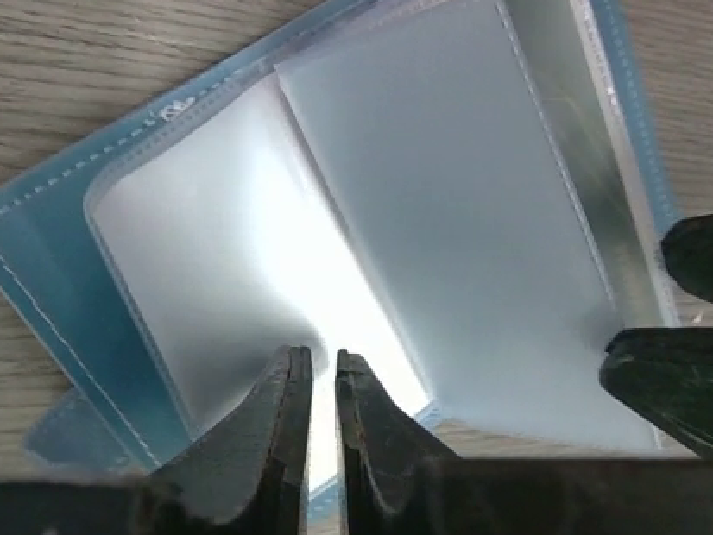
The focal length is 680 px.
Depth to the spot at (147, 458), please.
Around 145 millimeters.
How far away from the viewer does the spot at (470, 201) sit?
Maybe 122 millimeters.
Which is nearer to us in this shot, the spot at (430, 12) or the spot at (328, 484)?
The spot at (430, 12).
